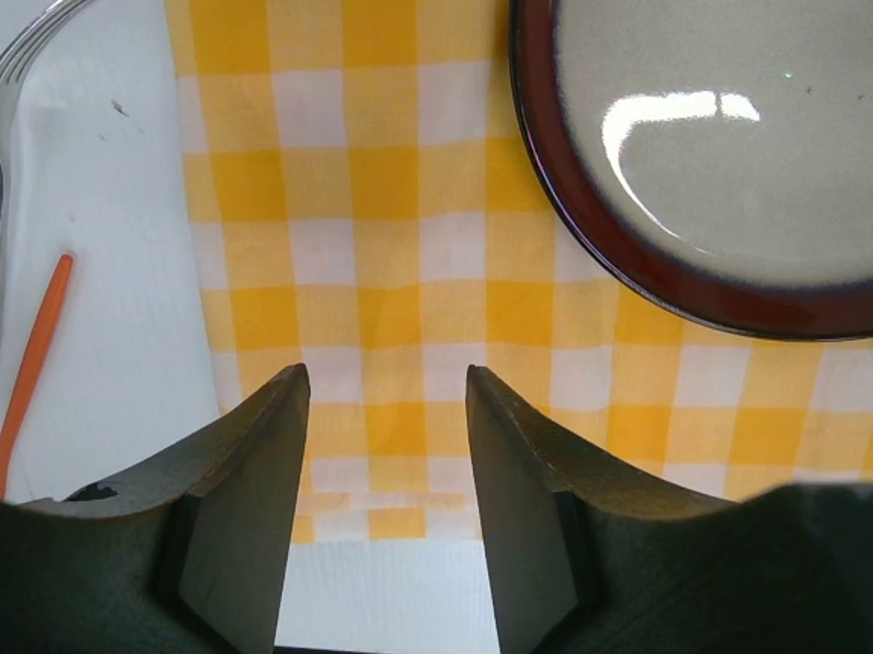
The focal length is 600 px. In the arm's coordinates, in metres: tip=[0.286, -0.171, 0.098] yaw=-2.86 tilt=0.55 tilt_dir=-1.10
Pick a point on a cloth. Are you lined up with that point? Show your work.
Cloth: at (382, 246)
Where the gripper would land: (411, 286)
Gap right in the image: about -0.010 m
Gap up in the image: about 0.014 m
Image right, in the arm's axes = (cos(yaw), sin(yaw)) = (cos(-2.86), sin(-2.86)) = (-0.961, -0.278)
Image up, in the arm's axes = (-sin(yaw), cos(yaw)) = (0.278, -0.961)
Move = gap right * image right + gap up * image up = -0.010 * (-0.961, -0.278) + 0.014 * (0.278, -0.961) = (0.014, -0.011) m
Target = tip + move = (0.286, -0.171) + (0.014, -0.011) = (0.300, -0.182) m
Distance to move = sqrt(0.014^2 + (-0.011)^2) = 0.018 m
Lined up (within 0.02 m)? 0.018 < 0.02, so yes
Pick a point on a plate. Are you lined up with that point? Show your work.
Plate: at (693, 73)
Where the gripper would land: (411, 286)
Gap right in the image: about 0.087 m
Gap up in the image: about 0.073 m
Image right, in the arm's axes = (cos(yaw), sin(yaw)) = (cos(-2.86), sin(-2.86)) = (-0.961, -0.278)
Image up, in the arm's axes = (-sin(yaw), cos(yaw)) = (0.278, -0.961)
Move = gap right * image right + gap up * image up = 0.087 * (-0.961, -0.278) + 0.073 * (0.278, -0.961) = (-0.063, -0.094) m
Target = tip + move = (0.286, -0.171) + (-0.063, -0.094) = (0.223, -0.265) m
Distance to move = sqrt((-0.063)^2 + (-0.094)^2) = 0.113 m
Lined up (within 0.02 m)? 0.113 >= 0.02, so no
